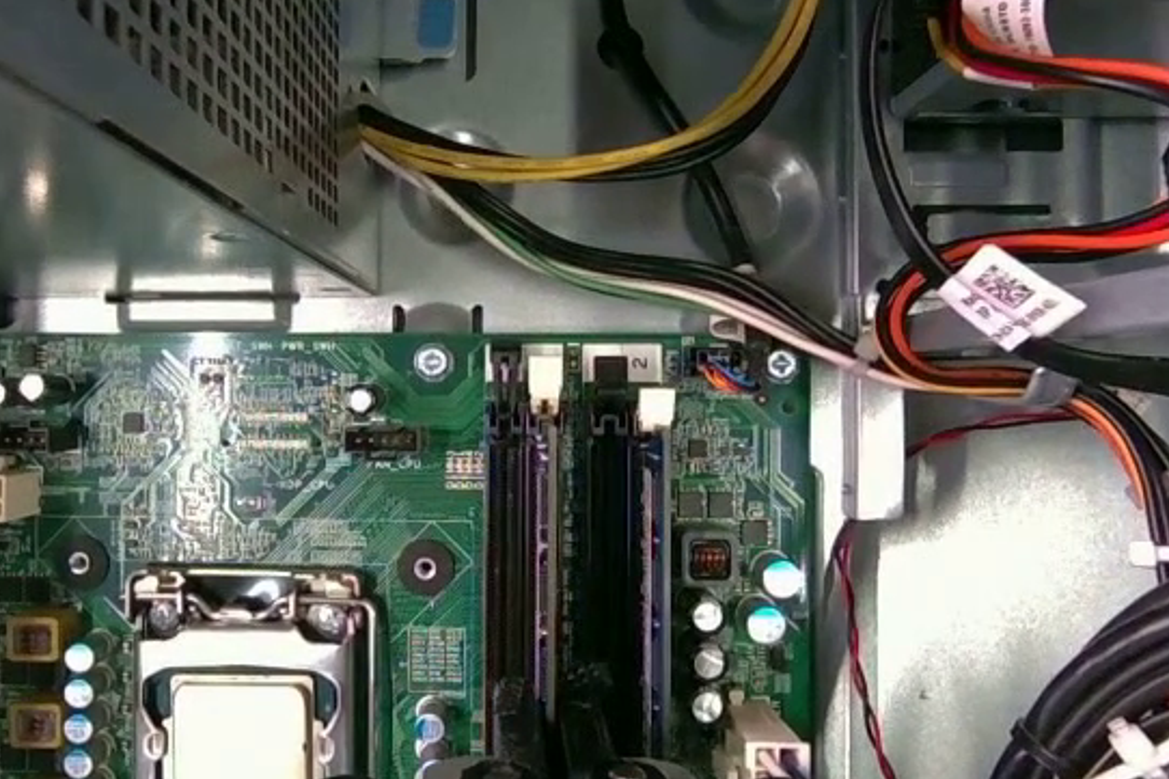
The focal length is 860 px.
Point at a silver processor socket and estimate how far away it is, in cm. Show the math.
Pixel: (253, 659)
Edges: (138, 713), (373, 705)
Span in pixels = sqrt((373 - 138)**2 + (713 - 705)**2) = 235 px
Real span ~ 4.9 cm
Distance = focal length * real span / span in pixels = 860 * 4.9 / 235 = 17.9 cm
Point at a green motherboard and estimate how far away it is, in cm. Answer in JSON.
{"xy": [24, 497], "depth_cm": 17.8}
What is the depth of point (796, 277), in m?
0.18
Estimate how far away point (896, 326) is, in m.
0.15
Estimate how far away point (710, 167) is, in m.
0.18
